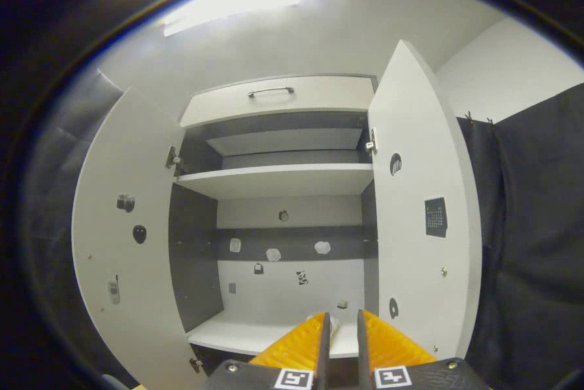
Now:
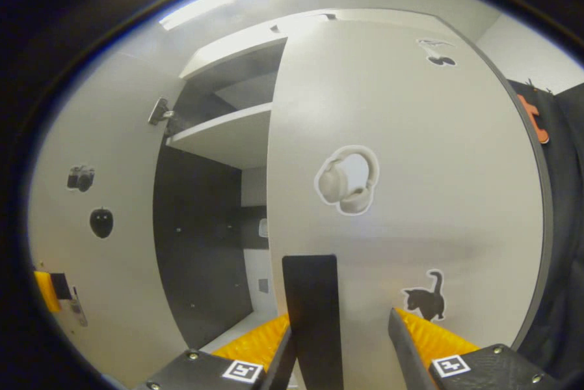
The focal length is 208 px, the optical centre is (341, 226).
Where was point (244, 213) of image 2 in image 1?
[219, 233]
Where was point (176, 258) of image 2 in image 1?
[178, 262]
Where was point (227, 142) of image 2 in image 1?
[216, 185]
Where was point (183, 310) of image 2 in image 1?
[181, 300]
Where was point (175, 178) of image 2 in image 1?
[179, 206]
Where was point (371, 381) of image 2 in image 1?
hidden
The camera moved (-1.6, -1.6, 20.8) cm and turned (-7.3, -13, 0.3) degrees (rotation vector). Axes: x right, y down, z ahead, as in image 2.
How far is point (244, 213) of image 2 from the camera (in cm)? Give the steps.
Same point in image 1: (219, 233)
Lens distortion: too large to triangulate
Depth ≈ 50.4 cm
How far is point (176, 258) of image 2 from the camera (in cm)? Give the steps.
Same point in image 1: (178, 262)
Lens distortion: too large to triangulate
Depth ≈ 27.3 cm
